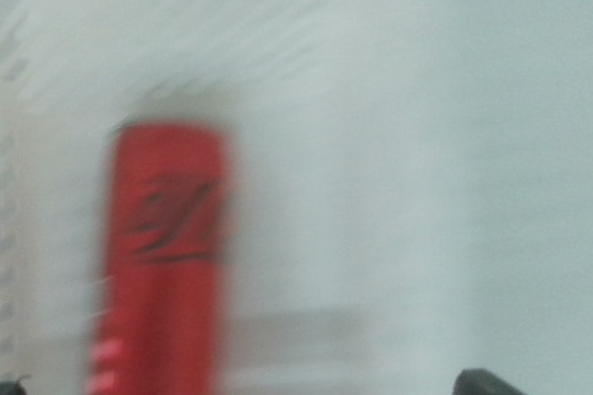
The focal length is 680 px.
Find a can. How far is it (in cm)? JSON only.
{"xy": [163, 288], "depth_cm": 24.5}
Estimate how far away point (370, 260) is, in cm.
31.0
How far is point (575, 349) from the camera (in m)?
0.300
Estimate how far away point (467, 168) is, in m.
0.315
